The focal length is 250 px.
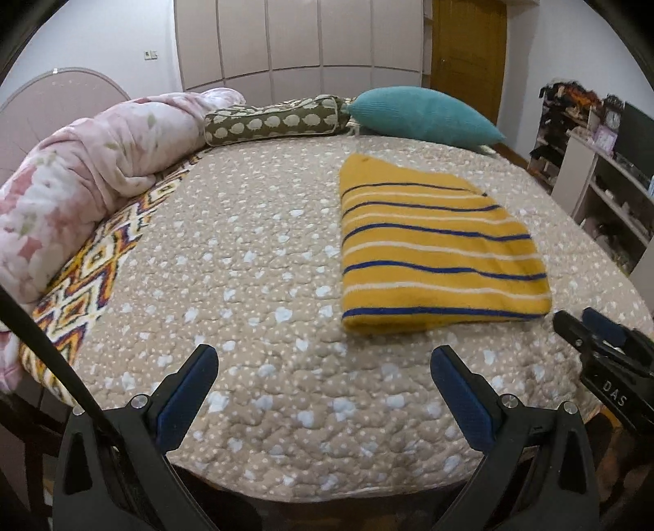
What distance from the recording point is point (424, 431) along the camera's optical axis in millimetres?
146

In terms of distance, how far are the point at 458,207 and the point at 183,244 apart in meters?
0.345

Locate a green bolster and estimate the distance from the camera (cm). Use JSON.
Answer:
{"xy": [278, 119], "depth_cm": 55.5}

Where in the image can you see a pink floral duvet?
(82, 163)

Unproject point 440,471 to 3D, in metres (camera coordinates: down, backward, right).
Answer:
(0.145, -0.127, 0.085)

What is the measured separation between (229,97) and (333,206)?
3.365ft

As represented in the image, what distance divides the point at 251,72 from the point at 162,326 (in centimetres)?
225.8

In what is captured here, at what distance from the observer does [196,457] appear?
0.130 metres

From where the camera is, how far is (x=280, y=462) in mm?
135

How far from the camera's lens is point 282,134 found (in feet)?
1.955

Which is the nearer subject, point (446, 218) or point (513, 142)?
point (446, 218)

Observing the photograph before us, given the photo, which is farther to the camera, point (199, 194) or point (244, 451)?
point (199, 194)

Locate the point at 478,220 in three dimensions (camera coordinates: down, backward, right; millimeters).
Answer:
(-55, -222, 159)

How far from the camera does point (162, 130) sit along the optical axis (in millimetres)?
449

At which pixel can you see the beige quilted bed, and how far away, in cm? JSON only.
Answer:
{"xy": [252, 261], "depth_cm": 27.4}

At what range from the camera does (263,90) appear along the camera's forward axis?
5.526 ft

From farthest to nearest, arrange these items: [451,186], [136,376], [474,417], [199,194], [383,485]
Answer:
[199,194]
[451,186]
[136,376]
[383,485]
[474,417]

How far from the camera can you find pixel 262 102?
1.765m

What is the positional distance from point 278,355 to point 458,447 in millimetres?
161

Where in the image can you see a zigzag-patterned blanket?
(94, 269)

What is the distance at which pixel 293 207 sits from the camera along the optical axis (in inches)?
13.68
